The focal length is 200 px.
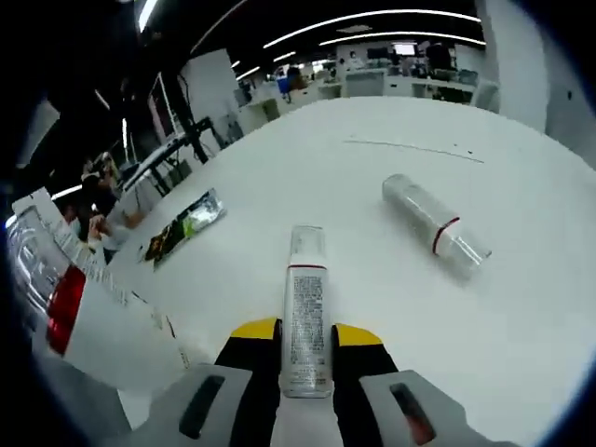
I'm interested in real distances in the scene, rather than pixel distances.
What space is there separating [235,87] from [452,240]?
16.457 feet

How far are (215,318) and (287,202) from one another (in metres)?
0.164

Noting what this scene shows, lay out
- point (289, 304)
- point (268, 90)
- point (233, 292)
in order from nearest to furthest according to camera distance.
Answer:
1. point (289, 304)
2. point (233, 292)
3. point (268, 90)

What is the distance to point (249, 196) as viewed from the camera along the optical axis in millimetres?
293

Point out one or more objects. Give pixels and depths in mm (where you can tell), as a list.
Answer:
- slim white tube-shaped bottle (306,317): 102 mm
- round white table (372,168): 255 mm
- red label (65,309)
- red ring (440,230)

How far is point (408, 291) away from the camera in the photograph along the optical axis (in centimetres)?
12.7

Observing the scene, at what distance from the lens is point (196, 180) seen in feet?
1.533

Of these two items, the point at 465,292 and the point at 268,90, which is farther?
the point at 268,90

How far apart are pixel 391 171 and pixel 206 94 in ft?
14.828

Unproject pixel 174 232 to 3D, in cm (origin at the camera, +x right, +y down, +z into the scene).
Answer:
(-23.9, 0.0, 28.9)

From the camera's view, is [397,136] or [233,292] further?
[397,136]

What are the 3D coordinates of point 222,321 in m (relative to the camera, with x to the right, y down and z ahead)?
(-0.079, 0.081, 0.152)

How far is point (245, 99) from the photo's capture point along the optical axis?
3.185 metres

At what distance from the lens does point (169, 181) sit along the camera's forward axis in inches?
53.91

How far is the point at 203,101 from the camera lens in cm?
295.1

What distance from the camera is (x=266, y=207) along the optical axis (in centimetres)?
25.6

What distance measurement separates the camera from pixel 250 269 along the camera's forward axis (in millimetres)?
187

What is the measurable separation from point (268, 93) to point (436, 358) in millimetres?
3565
